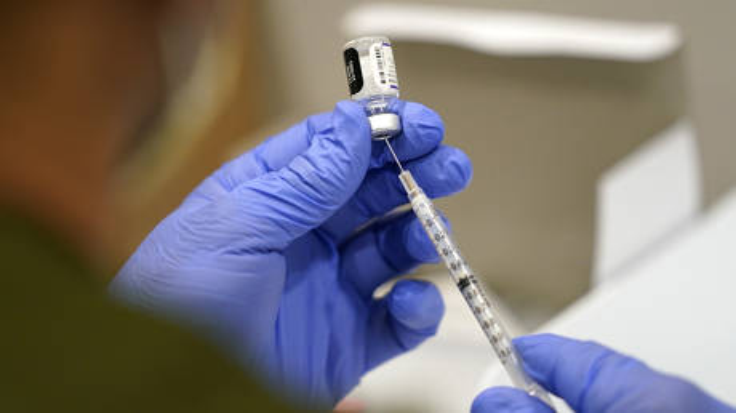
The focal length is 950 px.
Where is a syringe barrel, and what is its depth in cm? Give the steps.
Pixel: (471, 288)
Edge pixels: (402, 173), (549, 405)
Size in pixels = √((549 - 402)² + (405 - 173)²) = 275 px
True size ≈ 9.1 cm
Depth = focal length · true size / size in pixels = 950 · 9.1 / 275 = 31.4 cm
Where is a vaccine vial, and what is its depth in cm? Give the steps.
Pixel: (375, 84)
Edge pixels: (364, 37), (388, 138)
Size in pixels = √((388 - 364)² + (138 - 37)²) = 104 px
True size ≈ 3.4 cm
Depth = focal length · true size / size in pixels = 950 · 3.4 / 104 = 31.1 cm
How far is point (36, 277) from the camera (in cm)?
17.0
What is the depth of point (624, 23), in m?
0.46
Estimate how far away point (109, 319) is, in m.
0.17
